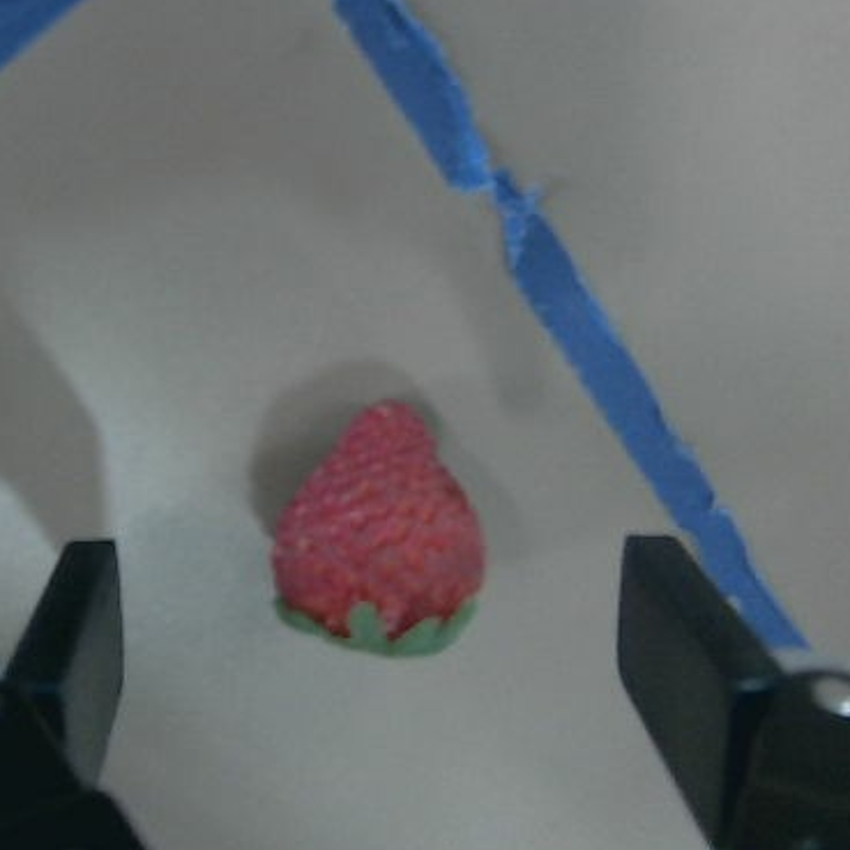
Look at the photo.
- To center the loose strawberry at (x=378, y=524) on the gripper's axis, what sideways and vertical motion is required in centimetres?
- Right 0.0 cm, up 1.3 cm.
